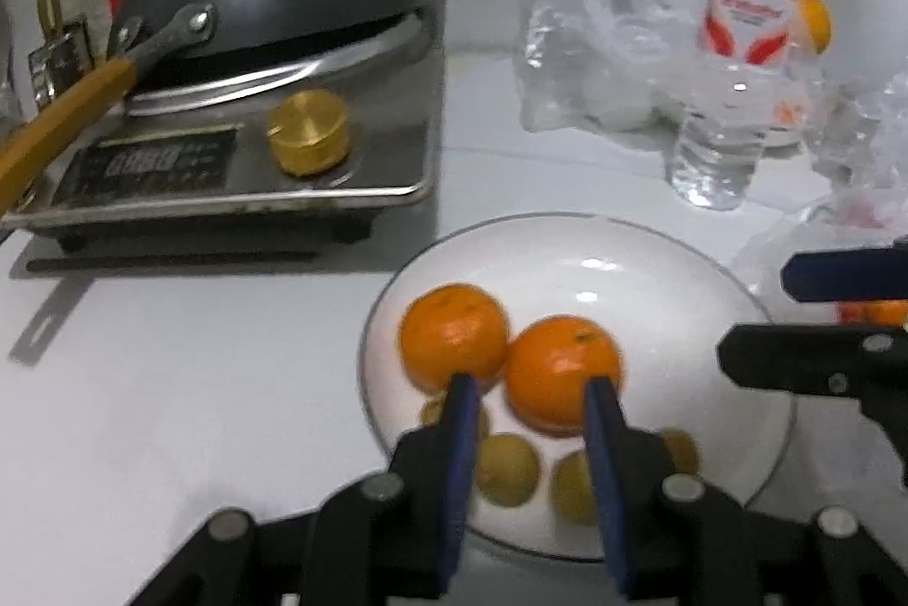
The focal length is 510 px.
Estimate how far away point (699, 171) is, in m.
0.34
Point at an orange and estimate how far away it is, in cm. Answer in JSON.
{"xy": [555, 355], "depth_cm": 17.7}
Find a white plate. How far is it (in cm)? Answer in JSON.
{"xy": [656, 294], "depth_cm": 25.4}
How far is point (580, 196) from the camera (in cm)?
34.9
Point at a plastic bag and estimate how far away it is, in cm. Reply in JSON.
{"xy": [620, 0], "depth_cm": 34.5}
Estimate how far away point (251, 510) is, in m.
0.16
